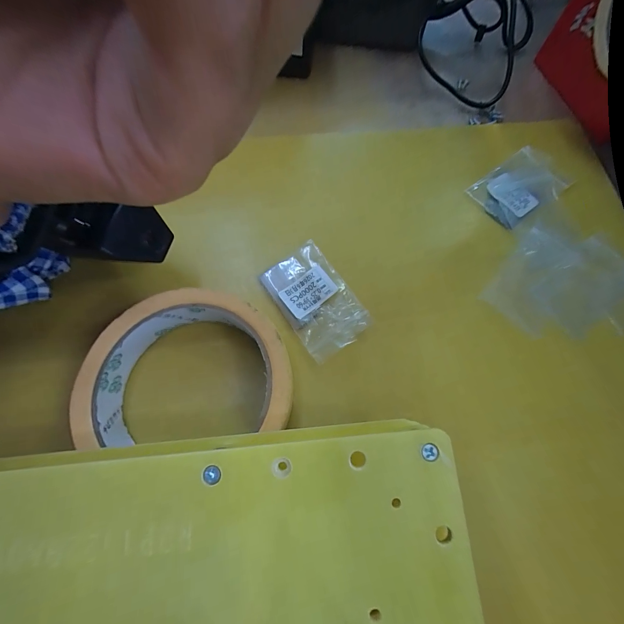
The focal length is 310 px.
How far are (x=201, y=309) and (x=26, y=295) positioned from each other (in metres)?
0.088

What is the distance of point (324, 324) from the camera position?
17.0 centimetres

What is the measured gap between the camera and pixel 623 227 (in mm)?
195

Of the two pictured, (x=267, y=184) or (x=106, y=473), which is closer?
(x=106, y=473)

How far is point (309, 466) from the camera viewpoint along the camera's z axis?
3.80 inches

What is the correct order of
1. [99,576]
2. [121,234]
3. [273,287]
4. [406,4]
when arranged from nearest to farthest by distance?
[99,576] < [121,234] < [273,287] < [406,4]

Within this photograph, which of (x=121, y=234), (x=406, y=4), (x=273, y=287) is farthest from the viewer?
(x=406, y=4)

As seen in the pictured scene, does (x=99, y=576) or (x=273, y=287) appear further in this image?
(x=273, y=287)

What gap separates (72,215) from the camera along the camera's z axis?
130 mm

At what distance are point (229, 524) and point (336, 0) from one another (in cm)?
31.7

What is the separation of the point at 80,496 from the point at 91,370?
2.62 inches

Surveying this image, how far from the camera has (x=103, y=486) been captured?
0.308ft

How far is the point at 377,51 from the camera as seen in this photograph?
26.4 cm

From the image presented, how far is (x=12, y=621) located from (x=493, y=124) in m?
0.343

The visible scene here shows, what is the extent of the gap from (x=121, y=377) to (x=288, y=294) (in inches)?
3.79

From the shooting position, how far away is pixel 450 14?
0.256 metres

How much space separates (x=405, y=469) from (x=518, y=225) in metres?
0.173

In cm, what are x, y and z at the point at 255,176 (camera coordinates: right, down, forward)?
(-4.3, -10.3, 23.3)

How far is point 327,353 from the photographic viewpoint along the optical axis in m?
0.166

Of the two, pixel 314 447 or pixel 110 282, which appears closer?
pixel 314 447

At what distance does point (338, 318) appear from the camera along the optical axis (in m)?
0.170

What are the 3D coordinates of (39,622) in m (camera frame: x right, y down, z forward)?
(-0.075, 0.085, 0.084)

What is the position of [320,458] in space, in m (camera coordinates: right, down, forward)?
(0.003, 0.046, 0.097)
